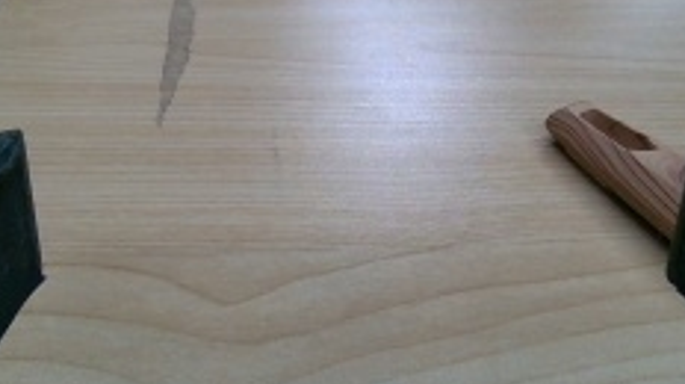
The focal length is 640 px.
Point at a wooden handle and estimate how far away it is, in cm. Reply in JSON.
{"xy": [627, 163], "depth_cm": 17.1}
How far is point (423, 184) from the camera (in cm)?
18.0
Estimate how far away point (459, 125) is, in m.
0.200
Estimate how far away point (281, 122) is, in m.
0.200
